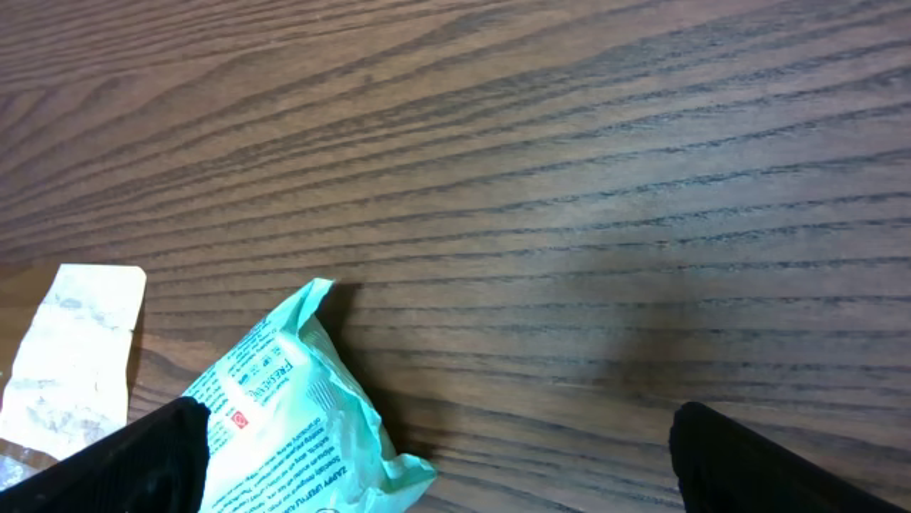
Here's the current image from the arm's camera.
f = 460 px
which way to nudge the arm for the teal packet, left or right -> Left.
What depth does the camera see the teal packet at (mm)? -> ~132mm.
